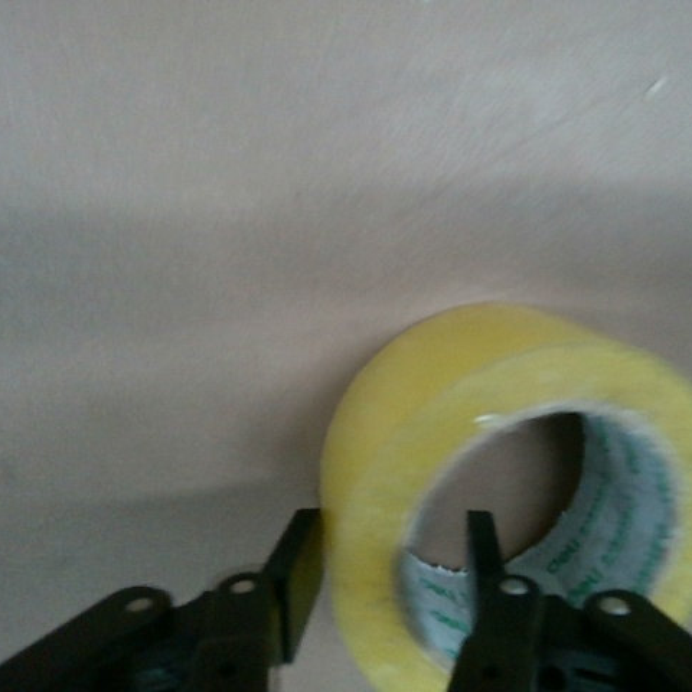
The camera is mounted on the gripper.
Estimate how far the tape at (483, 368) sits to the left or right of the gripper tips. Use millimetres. Close to 22 mm to the right.
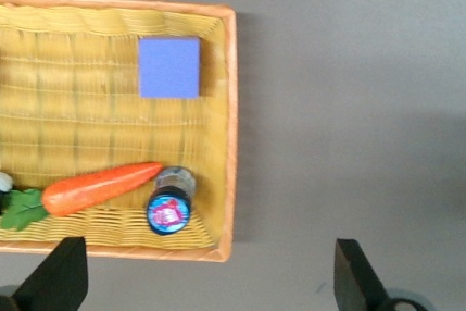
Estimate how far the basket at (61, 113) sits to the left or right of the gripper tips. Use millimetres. Close to 199 mm to the left.
